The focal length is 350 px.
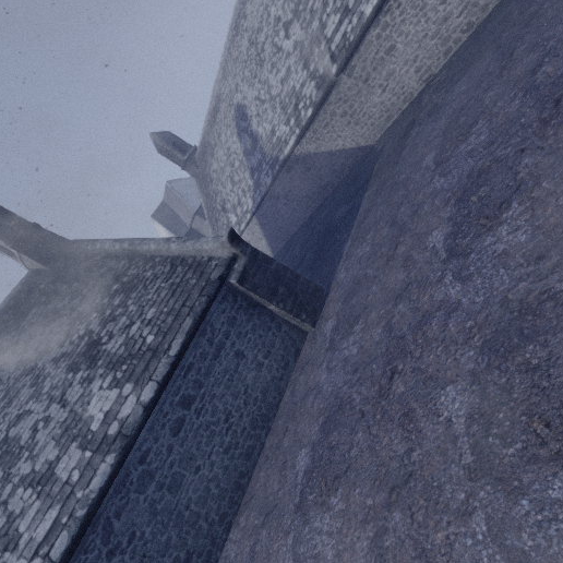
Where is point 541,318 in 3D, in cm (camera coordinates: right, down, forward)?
(264, 38, 361)

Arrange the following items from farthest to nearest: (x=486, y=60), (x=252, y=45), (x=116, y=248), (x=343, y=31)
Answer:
1. (x=252, y=45)
2. (x=343, y=31)
3. (x=116, y=248)
4. (x=486, y=60)

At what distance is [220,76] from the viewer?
22774 millimetres

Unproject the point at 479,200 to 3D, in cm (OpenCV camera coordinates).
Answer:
(319, -129, 582)

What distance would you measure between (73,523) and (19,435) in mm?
3208

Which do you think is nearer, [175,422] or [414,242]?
[414,242]

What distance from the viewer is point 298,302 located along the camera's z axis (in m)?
9.48

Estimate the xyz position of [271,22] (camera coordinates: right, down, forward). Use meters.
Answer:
(-0.52, -11.86, 16.88)

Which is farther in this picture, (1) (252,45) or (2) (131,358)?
(1) (252,45)

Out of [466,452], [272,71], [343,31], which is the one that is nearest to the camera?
[466,452]

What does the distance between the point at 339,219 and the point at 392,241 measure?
569 cm

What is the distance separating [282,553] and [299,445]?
179cm

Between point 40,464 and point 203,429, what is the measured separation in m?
3.62

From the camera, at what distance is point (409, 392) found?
471cm

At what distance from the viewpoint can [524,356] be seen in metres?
3.53

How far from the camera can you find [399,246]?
7531 millimetres

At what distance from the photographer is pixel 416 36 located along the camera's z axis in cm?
1192

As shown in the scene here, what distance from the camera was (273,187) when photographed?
1976cm

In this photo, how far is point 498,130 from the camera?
258 inches

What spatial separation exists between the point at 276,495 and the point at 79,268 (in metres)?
9.96

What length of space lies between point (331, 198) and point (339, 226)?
4.99 metres

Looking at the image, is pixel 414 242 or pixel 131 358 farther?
pixel 131 358

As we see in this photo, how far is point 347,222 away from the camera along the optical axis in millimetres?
12349
